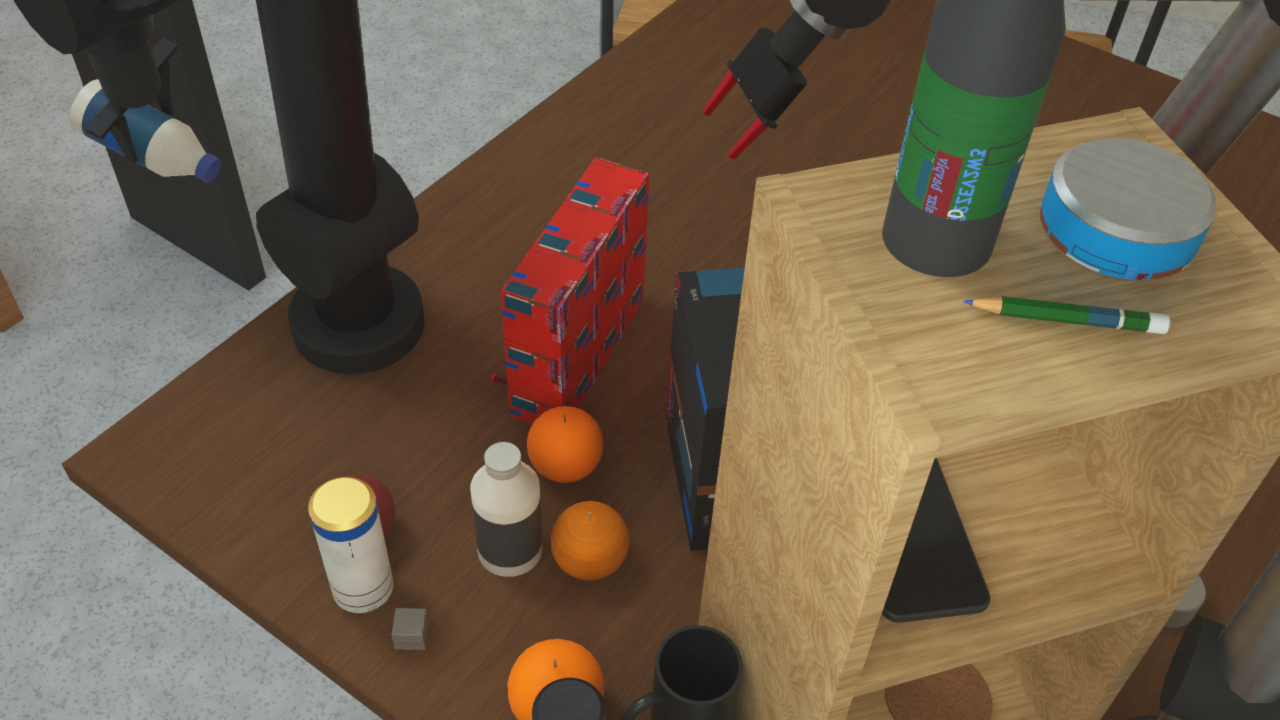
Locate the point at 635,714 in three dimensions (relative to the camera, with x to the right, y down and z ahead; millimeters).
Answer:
(-3, 266, 932)

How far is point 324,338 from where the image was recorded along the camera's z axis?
1.247m

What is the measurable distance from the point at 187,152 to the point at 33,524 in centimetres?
102.8

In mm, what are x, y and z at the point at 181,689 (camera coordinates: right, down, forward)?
(-696, 500, 1884)

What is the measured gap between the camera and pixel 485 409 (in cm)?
123.7

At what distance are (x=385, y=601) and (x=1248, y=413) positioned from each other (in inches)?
27.74

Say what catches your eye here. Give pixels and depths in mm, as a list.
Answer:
- bottle (148, 137): 1331 mm
- can (1127, 209): 644 mm

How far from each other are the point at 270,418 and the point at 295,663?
0.828 meters

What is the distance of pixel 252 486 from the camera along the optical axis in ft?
3.825

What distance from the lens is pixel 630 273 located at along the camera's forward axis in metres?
1.265

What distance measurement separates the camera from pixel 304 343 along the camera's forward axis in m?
1.247

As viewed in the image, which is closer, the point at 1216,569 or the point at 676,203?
the point at 1216,569

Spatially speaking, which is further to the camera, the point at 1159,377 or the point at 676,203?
the point at 676,203

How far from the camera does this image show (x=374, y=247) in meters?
1.174

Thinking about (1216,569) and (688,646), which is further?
(1216,569)

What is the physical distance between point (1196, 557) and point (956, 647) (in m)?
0.161

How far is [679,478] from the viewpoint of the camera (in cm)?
116.8

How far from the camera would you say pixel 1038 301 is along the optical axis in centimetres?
63.3
